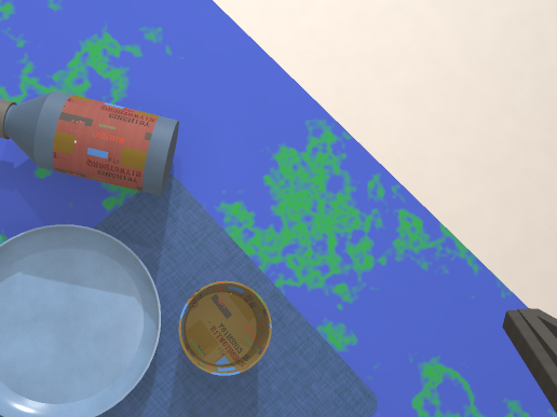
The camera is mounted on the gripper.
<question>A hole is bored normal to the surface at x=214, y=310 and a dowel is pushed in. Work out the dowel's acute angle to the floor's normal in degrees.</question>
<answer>0 deg</answer>
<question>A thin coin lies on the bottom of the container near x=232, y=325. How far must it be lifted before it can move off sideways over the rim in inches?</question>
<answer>2 inches</answer>
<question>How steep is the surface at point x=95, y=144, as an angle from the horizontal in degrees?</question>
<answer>23 deg</answer>
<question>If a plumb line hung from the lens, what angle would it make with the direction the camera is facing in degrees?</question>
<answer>16 deg</answer>
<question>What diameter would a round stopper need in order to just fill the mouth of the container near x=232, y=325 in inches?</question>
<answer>3 inches</answer>
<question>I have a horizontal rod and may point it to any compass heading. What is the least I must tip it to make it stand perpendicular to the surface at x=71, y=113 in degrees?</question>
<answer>77 deg</answer>
